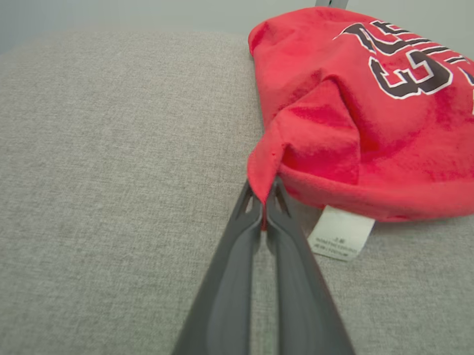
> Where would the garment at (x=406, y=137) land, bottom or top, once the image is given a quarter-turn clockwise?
Bottom.
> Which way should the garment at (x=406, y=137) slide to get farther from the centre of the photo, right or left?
Right.
